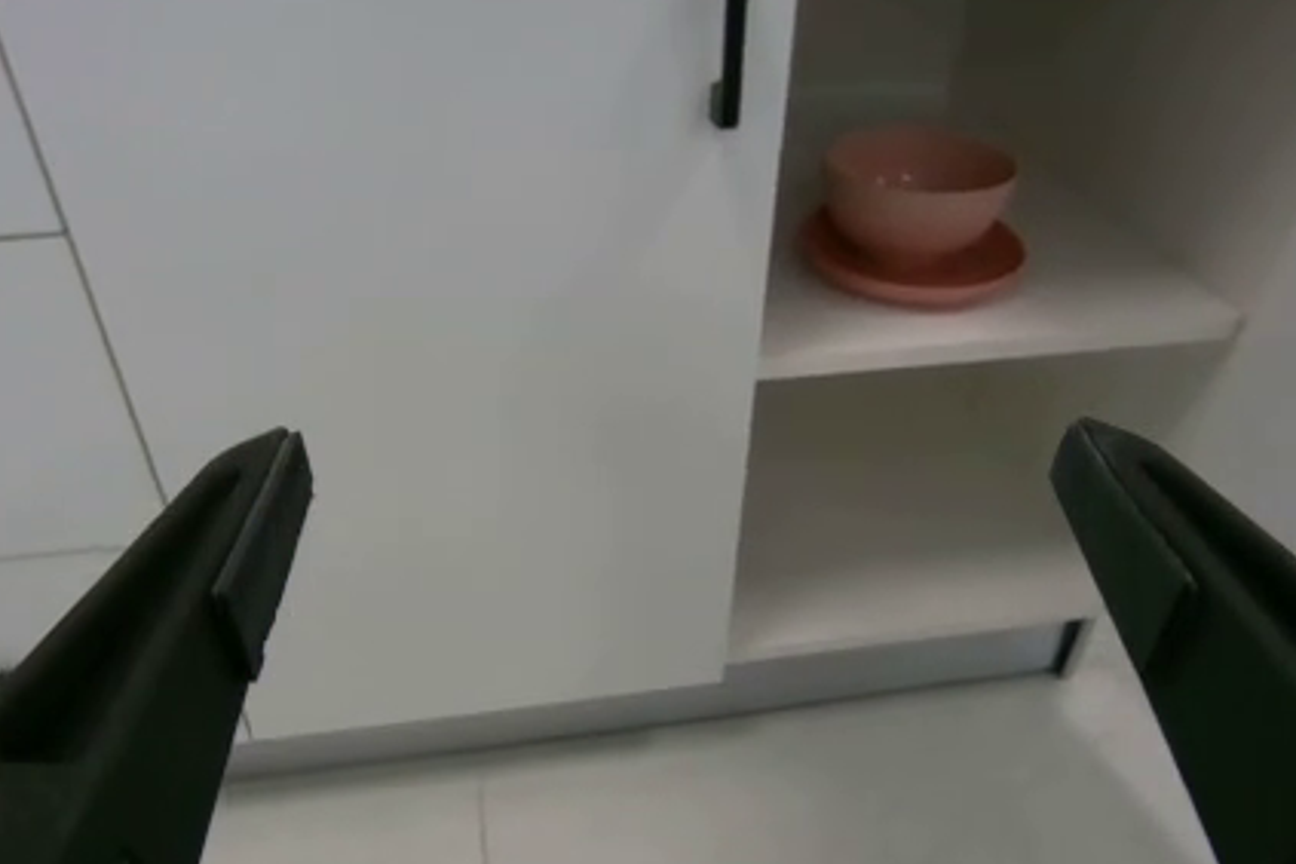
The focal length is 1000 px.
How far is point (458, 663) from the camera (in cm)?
75.8
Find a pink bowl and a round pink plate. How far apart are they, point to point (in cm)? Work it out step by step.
Pink bowl: at (914, 216), depth: about 70.8 cm
Round pink plate: at (969, 274), depth: about 72.8 cm
Difference in the image plane: about 5.9 cm
Depth difference = 72.8 - 70.8 = 2.0 cm
Straight-line distance = sqrt(difference in the image plane^2 + depth difference^2) = sqrt(5.9^2 + 2.0^2) = 6.2 cm
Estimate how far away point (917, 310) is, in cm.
72.3
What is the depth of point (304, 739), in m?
0.823
